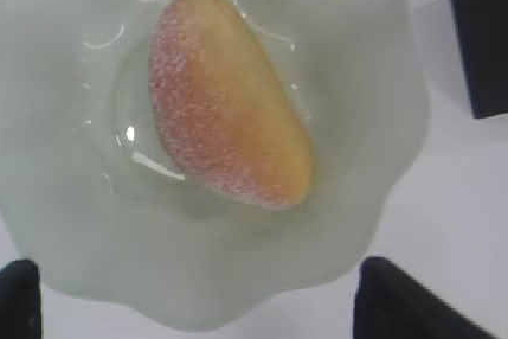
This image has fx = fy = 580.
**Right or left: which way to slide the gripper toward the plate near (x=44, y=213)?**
Left.

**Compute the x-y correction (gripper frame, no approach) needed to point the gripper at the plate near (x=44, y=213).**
Left by 76 mm and down by 65 mm.

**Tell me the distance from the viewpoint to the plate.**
296 mm.

